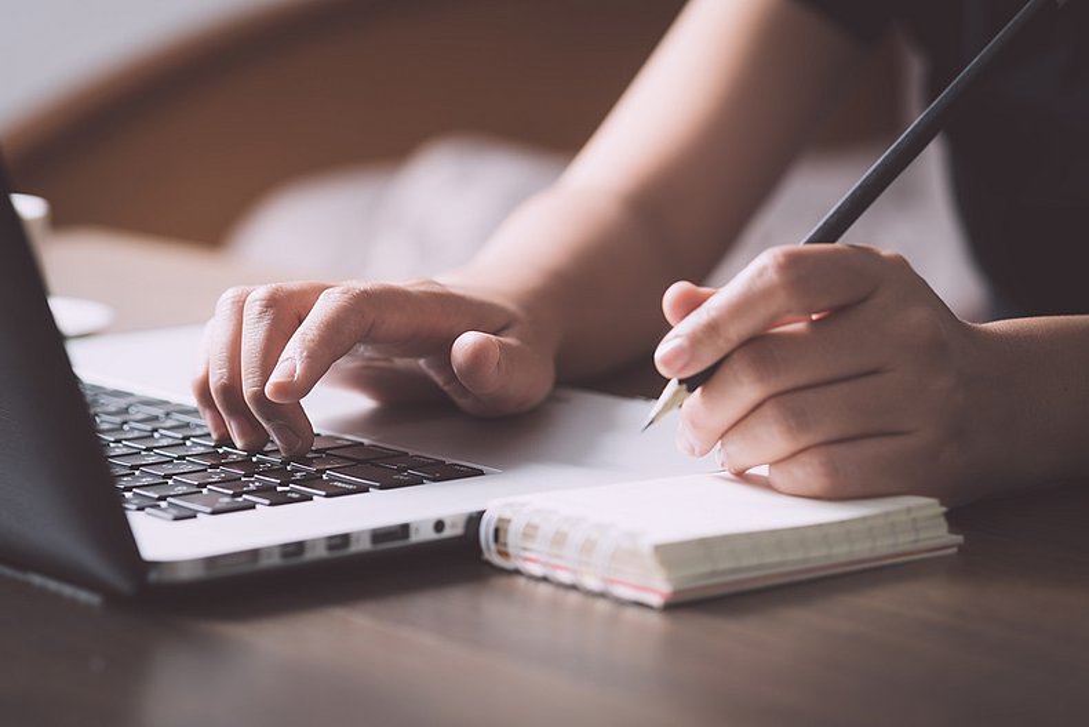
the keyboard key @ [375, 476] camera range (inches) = 26
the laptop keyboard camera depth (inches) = 26
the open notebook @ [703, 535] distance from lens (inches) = 23
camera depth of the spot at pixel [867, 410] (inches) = 26
